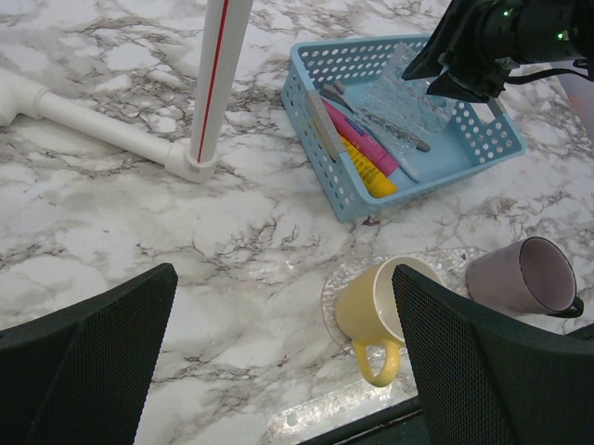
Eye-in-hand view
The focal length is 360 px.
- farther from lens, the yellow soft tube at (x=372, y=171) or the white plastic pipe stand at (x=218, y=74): the yellow soft tube
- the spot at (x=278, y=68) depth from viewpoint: 50.3 cm
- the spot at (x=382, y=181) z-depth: 45.4 cm
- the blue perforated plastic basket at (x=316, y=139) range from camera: 43.1 cm
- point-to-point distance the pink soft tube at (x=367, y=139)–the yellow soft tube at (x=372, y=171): 4.5 cm
